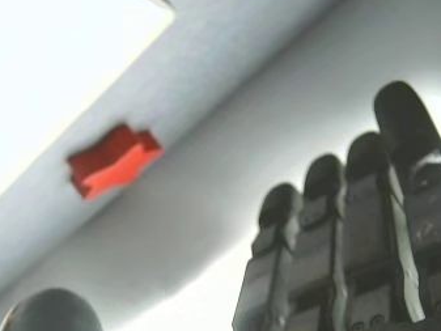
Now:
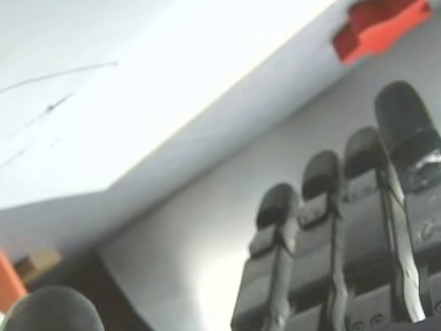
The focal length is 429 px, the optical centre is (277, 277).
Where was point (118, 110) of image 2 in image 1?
out of view
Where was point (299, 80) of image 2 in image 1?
[58, 210]
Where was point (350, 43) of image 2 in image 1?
[84, 184]
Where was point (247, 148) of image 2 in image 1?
[43, 262]
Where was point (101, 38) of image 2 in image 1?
out of view
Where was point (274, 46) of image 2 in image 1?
out of view
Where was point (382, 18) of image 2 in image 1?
[104, 165]
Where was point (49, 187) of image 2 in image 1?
out of view
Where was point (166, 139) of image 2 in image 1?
out of view
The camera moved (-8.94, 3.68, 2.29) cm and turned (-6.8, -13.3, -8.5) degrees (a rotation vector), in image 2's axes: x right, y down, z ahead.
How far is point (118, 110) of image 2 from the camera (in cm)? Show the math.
Match in image 1: out of view, so can't triangulate
Depth ≈ 21.0 cm
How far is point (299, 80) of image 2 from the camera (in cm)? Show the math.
Match in image 1: (58, 210)
Lens distortion: small
With the camera's turn undone = (58, 210) rotated by (6.8, 13.3, 8.5) degrees = (182, 141)
Parallax in x = 182 − 299 = -117 px
Pixels from centre = 182 − 277 = -95 px
Depth = (focal length × move right − pixels from centre × move ahead) / parallax = (429 × (-8.94) − (-95) × 2.29) / (-117) = (-3835.26 − (-217.55)) / (-117) = -3617.71 / (-117) = 30.9 cm
